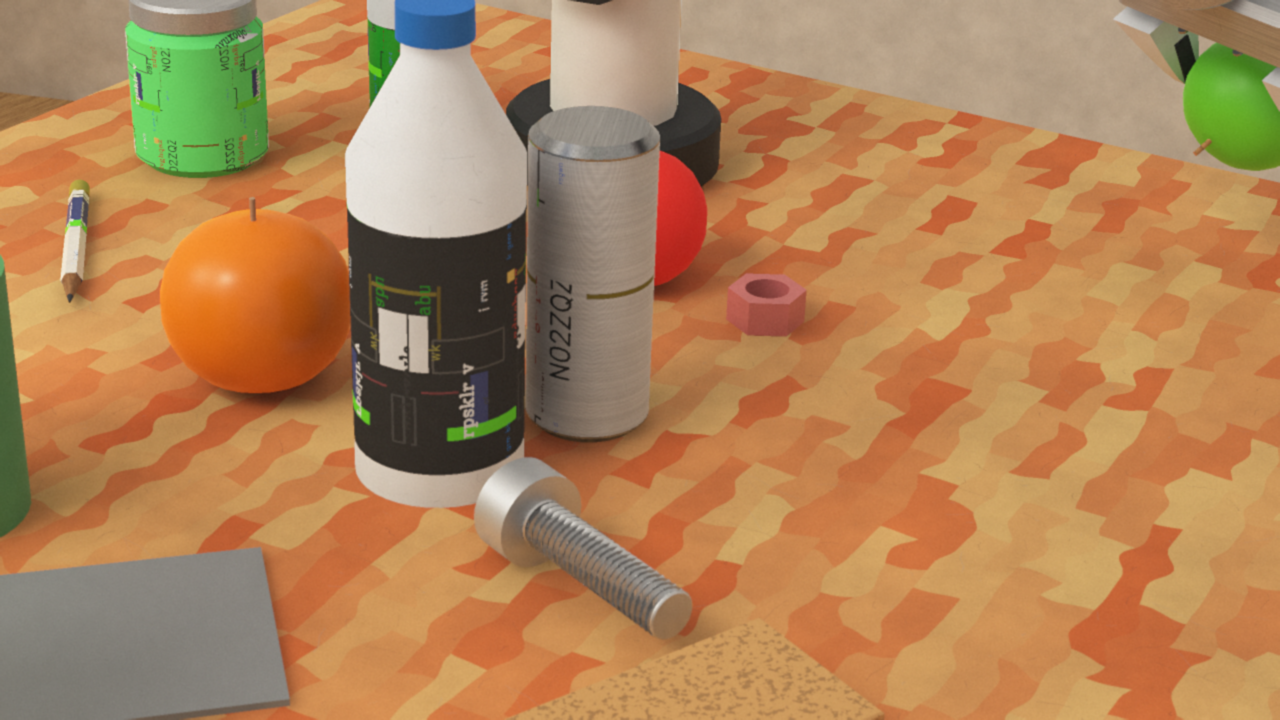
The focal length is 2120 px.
**Give me the range from the camera to the jar near (x=197, y=85). Give it in centimetres.**
110.3

**Give me the range from the camera to the pencil near (x=75, y=237). Give it in centimetres.**
103.8

**Give me the range from the camera to the nut near (x=766, y=305). Give it in centimetres.**
98.2

**Give me the range from the camera to the can near (x=590, y=271). Give it in centimetres.**
85.4

**Give me the range from the camera to pixel (x=222, y=175). Give it in centimetres.**
113.6

